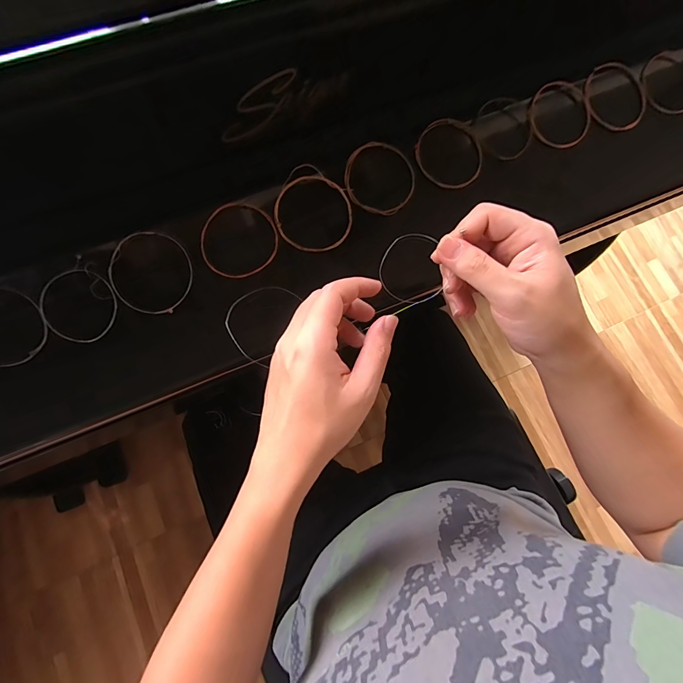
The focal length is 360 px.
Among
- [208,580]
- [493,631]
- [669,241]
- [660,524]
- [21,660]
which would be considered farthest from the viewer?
[669,241]

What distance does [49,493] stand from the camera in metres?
0.987

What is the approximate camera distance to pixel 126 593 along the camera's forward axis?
1.007 metres

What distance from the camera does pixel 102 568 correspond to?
1023mm

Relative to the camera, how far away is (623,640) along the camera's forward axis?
0.172 m

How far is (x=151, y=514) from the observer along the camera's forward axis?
1.042 meters

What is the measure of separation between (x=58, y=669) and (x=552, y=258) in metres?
1.522

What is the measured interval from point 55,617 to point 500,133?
4.969 ft

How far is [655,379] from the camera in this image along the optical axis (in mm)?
1140

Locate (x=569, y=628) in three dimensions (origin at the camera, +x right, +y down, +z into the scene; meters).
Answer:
(0.119, 0.150, 0.187)

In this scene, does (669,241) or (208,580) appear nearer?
(208,580)

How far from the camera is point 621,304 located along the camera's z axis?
119.4 centimetres

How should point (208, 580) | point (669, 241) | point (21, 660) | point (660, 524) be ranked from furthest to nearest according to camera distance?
point (669, 241), point (21, 660), point (660, 524), point (208, 580)

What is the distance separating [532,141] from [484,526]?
1.294 feet

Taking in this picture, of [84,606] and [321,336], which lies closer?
[321,336]

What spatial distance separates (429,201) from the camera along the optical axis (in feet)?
1.418

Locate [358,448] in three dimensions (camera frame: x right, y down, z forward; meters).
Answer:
(0.052, 0.323, 1.076)

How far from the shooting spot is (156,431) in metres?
1.053

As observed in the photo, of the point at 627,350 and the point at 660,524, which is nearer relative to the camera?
the point at 660,524

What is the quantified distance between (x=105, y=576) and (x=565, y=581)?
125.6cm

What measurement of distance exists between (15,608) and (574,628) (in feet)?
4.711

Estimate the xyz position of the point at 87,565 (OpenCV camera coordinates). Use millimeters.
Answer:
(-726, 641, 1021)

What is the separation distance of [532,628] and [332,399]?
0.165 meters
